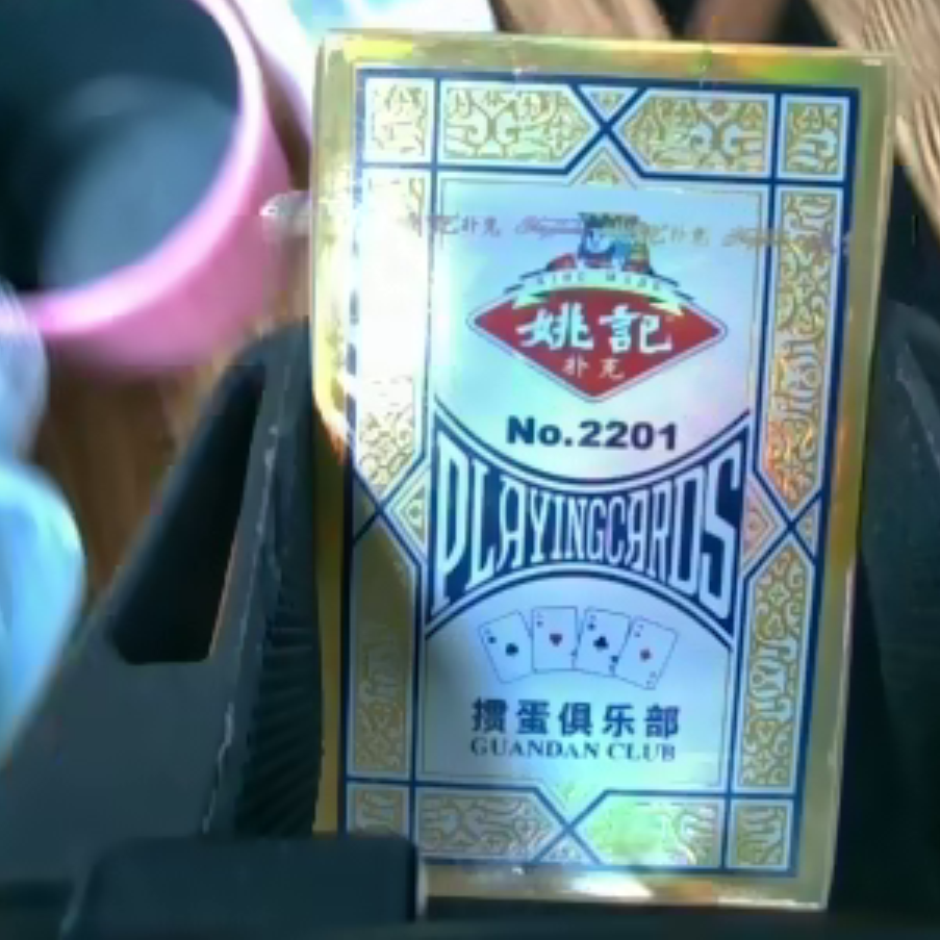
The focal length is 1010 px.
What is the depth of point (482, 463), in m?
0.100
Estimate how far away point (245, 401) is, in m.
0.099
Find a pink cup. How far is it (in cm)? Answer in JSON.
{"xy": [51, 101], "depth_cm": 25.8}
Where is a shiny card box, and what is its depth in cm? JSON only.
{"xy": [598, 210], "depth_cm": 9.6}
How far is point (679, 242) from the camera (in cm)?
9.7
